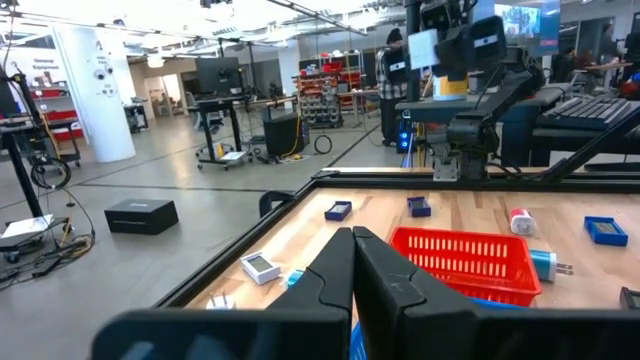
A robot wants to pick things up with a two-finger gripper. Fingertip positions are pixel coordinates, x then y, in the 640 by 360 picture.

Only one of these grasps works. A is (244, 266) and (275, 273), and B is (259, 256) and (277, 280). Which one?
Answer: B

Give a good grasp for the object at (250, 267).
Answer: [[238, 280], [279, 260]]

